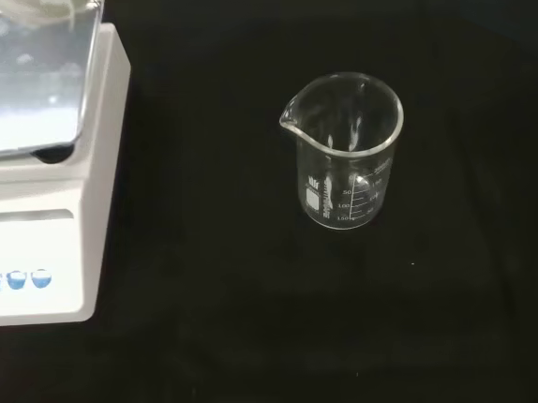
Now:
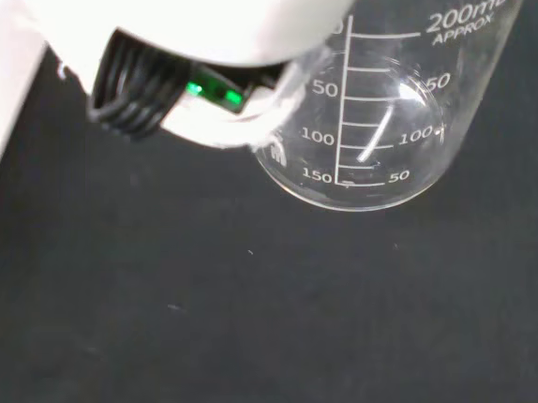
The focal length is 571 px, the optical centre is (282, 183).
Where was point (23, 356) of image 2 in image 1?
[156, 260]
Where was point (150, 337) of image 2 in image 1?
[223, 244]
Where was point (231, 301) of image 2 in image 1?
[265, 221]
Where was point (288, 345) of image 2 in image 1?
[299, 240]
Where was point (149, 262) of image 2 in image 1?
[215, 205]
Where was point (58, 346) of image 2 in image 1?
[174, 253]
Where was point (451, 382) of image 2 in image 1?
[389, 249]
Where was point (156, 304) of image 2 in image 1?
[223, 226]
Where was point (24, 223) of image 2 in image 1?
[138, 190]
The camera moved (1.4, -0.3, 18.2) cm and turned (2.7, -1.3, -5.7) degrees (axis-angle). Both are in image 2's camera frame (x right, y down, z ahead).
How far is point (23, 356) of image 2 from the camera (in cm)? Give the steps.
Same point in image 1: (156, 260)
Lens distortion: small
Without the rotation = (156, 260) rotated by (-2.7, 1.3, 5.7) degrees = (160, 275)
Shift in x = 160 - 23 = 137 px
Pixels from centre = 160 - 282 = -122 px
Depth = (focal length * move right - pixels from centre * move ahead) / shift = (571 * 1.4 - (-122) * 18.2) / 137 = (799.4 - (-2220.4)) / 137 = 3019.8 / 137 = 22.0 cm
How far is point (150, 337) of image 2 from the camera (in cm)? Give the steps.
Same point in image 1: (223, 244)
Lens distortion: small
Without the rotation = (223, 244) rotated by (-2.7, 1.3, 5.7) degrees = (229, 266)
Shift in x = 229 - 150 = 79 px
Pixels from centre = 229 - 282 = -53 px
Depth = (focal length * move right - pixels from centre * move ahead) / shift = (571 * 1.4 - (-53) * 18.2) / 79 = (799.4 - (-964.6)) / 79 = 1764 / 79 = 22.3 cm
